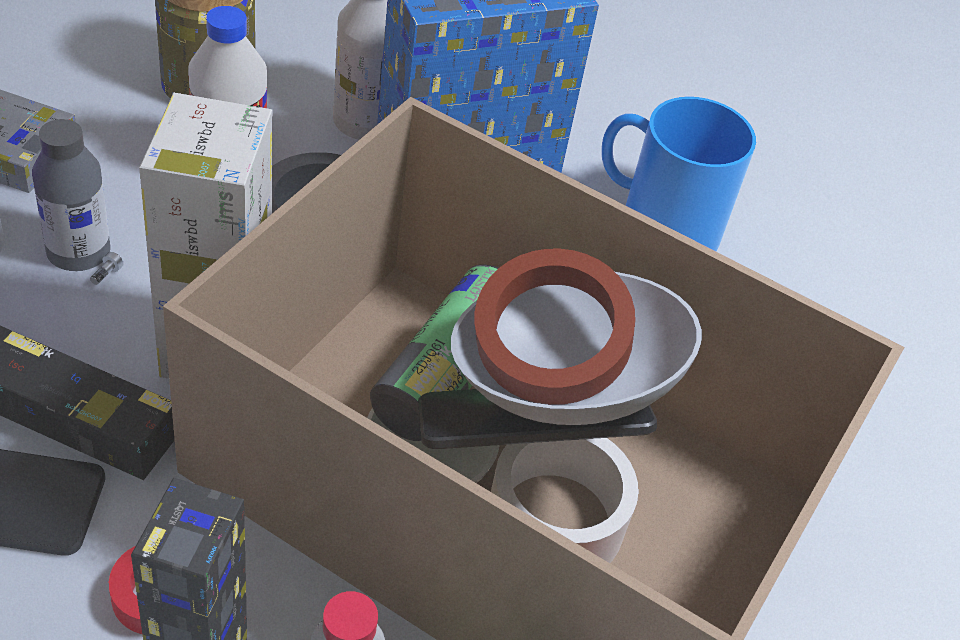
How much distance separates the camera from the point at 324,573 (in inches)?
33.49

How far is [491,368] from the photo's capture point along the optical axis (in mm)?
815

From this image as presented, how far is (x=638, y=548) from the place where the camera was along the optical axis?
890 mm

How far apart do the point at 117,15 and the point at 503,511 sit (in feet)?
2.447

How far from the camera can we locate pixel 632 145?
118.7cm

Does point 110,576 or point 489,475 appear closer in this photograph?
point 110,576

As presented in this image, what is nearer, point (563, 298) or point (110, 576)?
point (110, 576)

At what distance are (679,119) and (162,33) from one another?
44.3 cm

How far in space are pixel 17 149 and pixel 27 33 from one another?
0.198 m

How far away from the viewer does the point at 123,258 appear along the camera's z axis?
3.333 ft

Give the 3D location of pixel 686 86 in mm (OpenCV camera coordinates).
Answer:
(201, -228, 1258)

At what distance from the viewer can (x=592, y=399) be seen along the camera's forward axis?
81.5 cm

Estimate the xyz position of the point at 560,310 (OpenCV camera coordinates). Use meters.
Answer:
(0.055, -0.006, 0.879)

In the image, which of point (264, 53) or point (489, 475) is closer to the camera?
point (489, 475)

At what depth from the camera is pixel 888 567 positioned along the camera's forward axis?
2.982ft

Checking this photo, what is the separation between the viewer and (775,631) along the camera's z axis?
86.3 cm

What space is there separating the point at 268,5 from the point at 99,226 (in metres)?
0.375

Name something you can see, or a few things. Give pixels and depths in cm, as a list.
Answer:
- mug (681, 180): 102.2 cm
